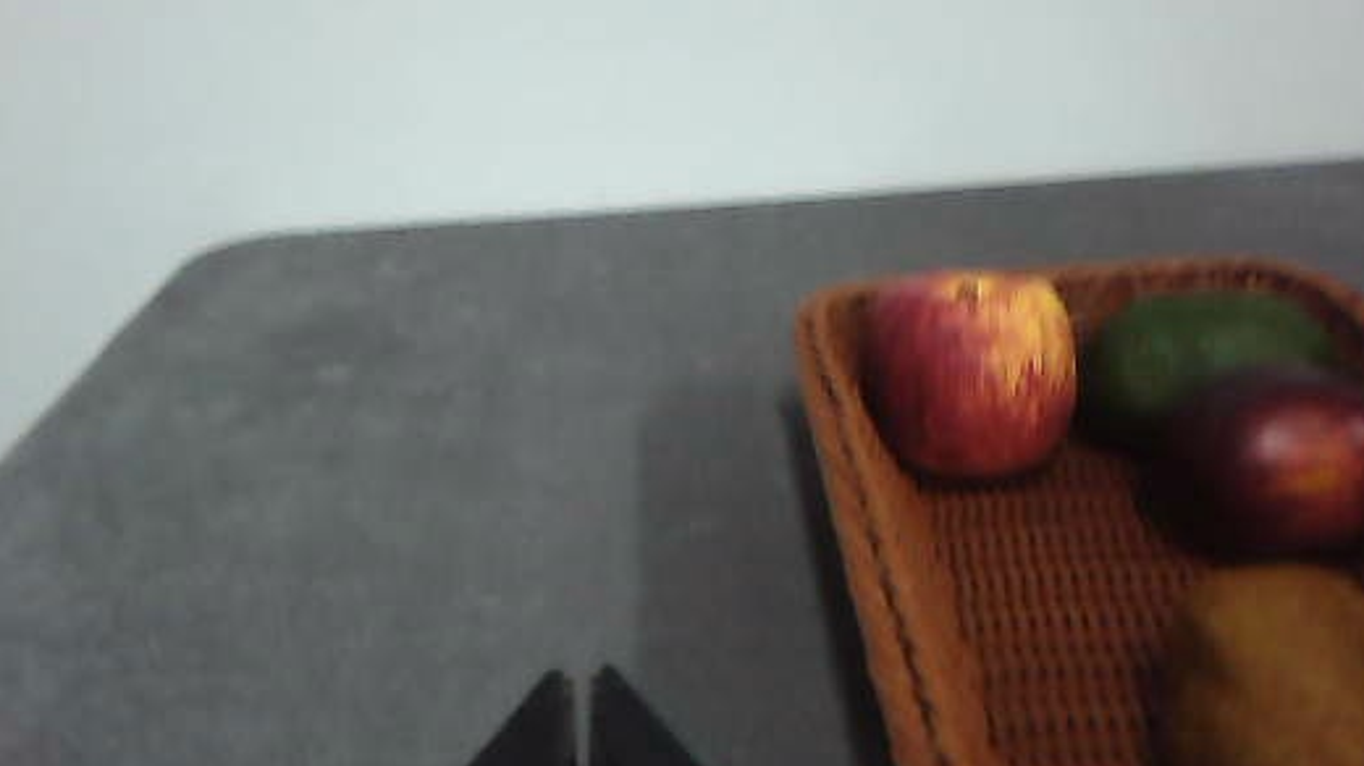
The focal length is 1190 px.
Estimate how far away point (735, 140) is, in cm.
72.4
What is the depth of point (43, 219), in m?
0.752
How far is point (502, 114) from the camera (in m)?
0.719
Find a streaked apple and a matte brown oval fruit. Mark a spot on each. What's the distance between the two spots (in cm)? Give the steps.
Streaked apple: pixel (971, 371), depth ≈ 38.7 cm
Matte brown oval fruit: pixel (1278, 704), depth ≈ 25.9 cm
Difference across the image ≈ 8.1 cm
Depth difference = 38.7 - 25.9 = 12.8 cm
Straight-line distance = √(difference across the image² + depth difference²) = √(8.1² + 12.8²) = 15.1 cm
